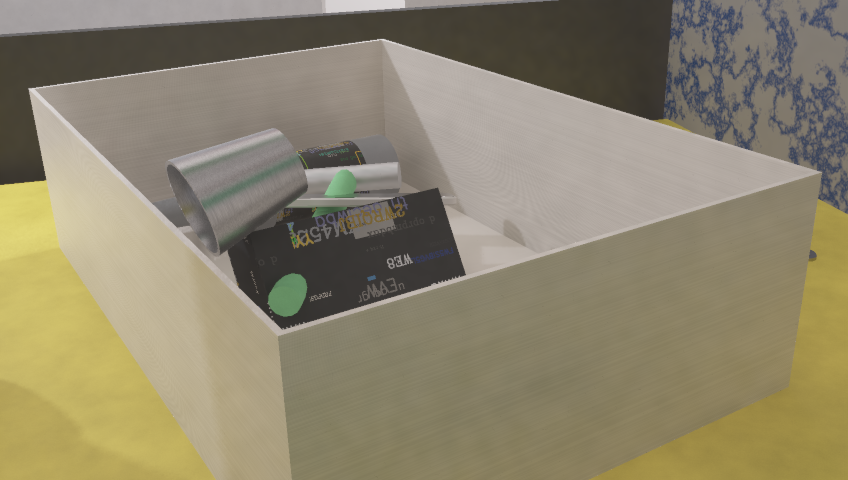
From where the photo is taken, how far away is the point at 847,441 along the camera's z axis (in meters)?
0.626

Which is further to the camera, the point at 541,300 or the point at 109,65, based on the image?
the point at 109,65

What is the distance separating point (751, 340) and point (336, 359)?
1.090 feet

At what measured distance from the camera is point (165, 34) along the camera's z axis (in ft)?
3.871

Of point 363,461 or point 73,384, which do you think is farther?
point 73,384

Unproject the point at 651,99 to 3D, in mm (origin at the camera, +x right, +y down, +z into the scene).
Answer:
(345, -213, 1392)

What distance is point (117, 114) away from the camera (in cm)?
95.1

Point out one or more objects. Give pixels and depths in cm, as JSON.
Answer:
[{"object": "cup", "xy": [236, 186], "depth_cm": 64.4}]

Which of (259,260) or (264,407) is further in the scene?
(259,260)

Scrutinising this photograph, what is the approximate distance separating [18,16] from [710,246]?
3046mm

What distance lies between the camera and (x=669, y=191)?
0.743 meters

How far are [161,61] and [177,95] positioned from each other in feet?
0.787

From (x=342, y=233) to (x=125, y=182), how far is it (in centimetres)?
16.9

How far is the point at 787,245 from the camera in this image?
629 mm

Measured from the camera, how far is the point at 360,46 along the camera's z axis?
1.076 meters

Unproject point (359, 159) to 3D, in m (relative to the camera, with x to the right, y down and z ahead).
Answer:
(-0.070, -0.088, 1.004)

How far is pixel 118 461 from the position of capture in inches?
24.58

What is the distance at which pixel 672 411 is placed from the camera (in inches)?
24.42
